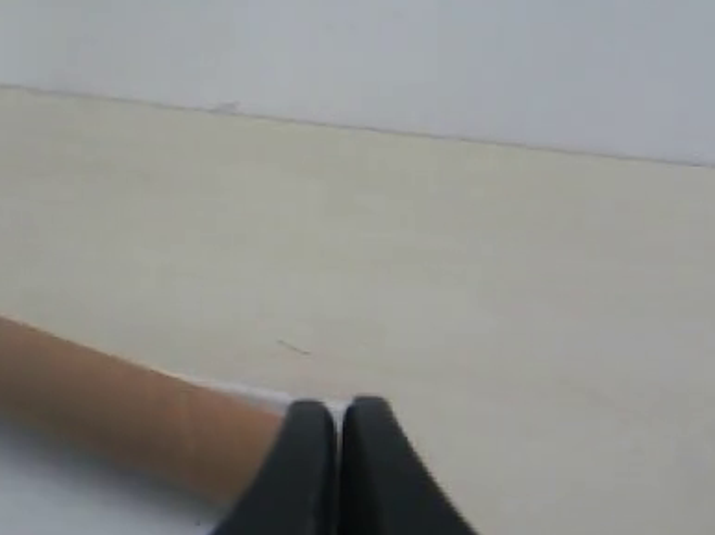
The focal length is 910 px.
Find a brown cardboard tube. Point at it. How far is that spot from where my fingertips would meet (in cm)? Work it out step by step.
Where the fingertips would meet: pixel (341, 463), depth ≈ 12.0 cm
Brown cardboard tube: pixel (202, 439), depth ≈ 45.6 cm
Forward = object depth - fingertip depth = 45.6 - 12.0 = 33.6 cm
Right of the fingertips ≈ -7.1 cm
Down from the fingertips ≈ 7.7 cm
Distance = sqrt(forward^2 + right^2 + down^2) = sqrt(33.6^2 + (-7.1)^2 + 7.7^2) = 35.2 cm
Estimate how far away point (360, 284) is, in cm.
61.1
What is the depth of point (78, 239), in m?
0.648
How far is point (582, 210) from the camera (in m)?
0.670
